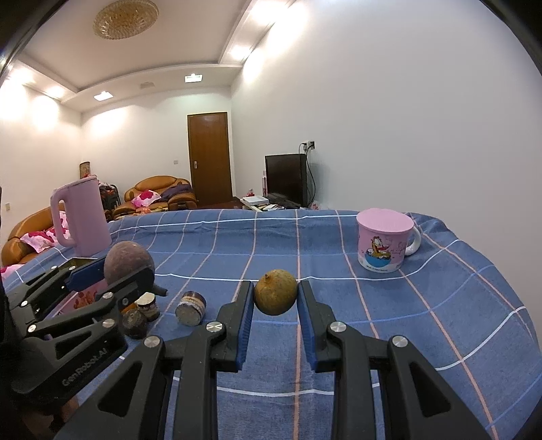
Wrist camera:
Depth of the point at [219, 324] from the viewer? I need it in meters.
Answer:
The depth is 0.078 m.
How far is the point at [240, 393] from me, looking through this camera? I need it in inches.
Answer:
Somewhere near 5.5 in.
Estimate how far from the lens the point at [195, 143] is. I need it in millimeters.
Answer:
Looks like 3908 mm.
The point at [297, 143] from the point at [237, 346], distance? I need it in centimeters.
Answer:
The distance is about 199.8 cm.
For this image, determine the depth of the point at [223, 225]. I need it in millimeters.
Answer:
456 mm from the camera.
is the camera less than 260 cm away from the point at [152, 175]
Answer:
no
